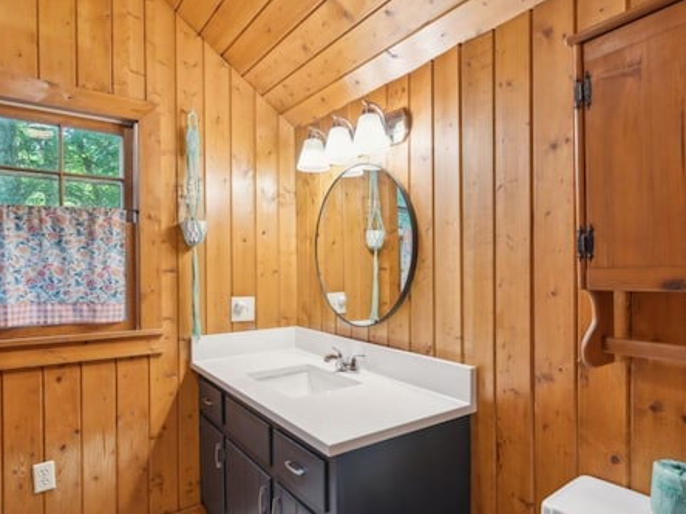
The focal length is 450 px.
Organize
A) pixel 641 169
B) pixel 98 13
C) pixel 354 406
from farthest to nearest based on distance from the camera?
1. pixel 98 13
2. pixel 354 406
3. pixel 641 169

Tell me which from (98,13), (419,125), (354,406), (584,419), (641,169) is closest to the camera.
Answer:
(641,169)

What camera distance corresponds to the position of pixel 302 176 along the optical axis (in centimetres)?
252

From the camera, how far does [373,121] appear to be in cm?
183

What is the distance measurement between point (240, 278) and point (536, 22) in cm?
172

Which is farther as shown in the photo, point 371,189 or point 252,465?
point 371,189

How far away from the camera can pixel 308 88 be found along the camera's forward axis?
2.21 m

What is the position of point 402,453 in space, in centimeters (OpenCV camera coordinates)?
(18, 60, 134)

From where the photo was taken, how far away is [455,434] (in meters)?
1.47

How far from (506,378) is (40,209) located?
1926 millimetres

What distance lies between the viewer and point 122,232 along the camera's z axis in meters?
2.08

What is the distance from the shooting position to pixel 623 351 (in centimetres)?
107

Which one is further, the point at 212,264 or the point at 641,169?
the point at 212,264

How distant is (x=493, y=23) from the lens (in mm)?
1456

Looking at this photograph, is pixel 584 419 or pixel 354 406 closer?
pixel 584 419

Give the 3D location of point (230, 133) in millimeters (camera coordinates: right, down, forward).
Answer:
(-576, -636, 2378)

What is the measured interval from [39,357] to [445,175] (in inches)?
70.6

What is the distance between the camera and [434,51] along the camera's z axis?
1649mm

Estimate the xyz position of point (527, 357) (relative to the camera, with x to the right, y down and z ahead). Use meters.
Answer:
(0.57, 0.31, 1.36)

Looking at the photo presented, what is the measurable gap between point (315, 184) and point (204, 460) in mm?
1493

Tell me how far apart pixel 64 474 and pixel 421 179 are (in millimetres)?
1957

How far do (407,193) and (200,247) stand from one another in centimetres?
109

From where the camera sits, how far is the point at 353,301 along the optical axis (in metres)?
2.07
